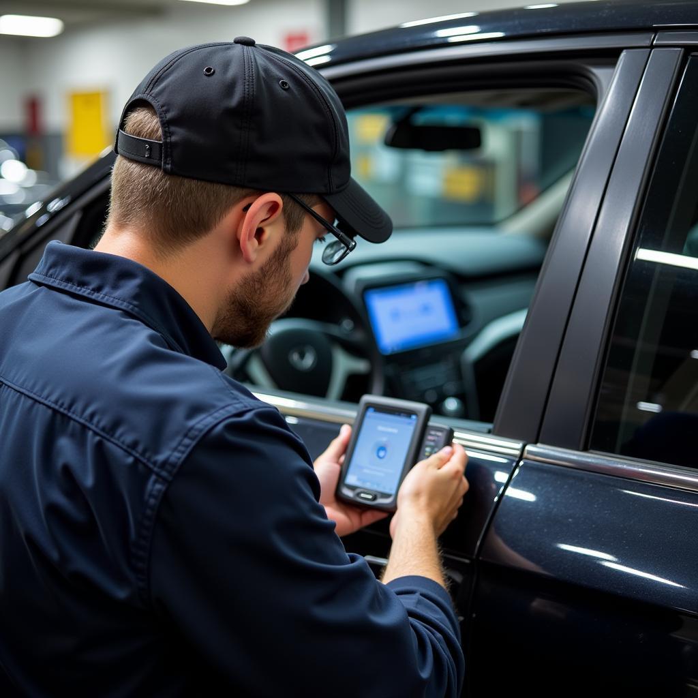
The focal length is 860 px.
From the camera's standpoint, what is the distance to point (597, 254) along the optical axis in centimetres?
121

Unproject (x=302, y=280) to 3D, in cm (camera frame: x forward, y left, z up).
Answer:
(113, 6, 9)

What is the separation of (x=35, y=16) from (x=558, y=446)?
13.1 m

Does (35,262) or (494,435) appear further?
(35,262)

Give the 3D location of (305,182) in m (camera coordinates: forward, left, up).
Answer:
(1.02, 0.05, 0.20)

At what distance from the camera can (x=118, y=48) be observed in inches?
508

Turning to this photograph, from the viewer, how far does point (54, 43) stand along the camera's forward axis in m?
14.5

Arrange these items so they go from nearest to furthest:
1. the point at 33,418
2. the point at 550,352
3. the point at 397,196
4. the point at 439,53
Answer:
the point at 33,418 < the point at 550,352 < the point at 439,53 < the point at 397,196

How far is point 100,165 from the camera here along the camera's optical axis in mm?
1748

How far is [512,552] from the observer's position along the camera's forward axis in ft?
3.64

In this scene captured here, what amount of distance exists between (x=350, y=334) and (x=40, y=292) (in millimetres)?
1403

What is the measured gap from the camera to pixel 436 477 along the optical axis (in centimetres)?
117

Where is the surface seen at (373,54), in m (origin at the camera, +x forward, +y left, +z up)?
(1.53, -0.04, 0.52)

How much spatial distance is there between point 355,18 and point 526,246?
20.2ft

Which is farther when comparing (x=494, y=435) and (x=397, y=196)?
(x=397, y=196)

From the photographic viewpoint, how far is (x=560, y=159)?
4.05m

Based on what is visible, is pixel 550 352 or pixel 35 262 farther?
pixel 35 262

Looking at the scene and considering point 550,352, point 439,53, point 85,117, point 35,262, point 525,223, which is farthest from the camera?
point 85,117

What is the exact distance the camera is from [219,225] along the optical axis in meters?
0.98

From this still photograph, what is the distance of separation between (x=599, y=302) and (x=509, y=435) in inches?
8.9

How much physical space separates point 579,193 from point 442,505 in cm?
49

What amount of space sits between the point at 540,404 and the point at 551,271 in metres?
0.19

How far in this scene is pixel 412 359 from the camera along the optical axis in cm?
261
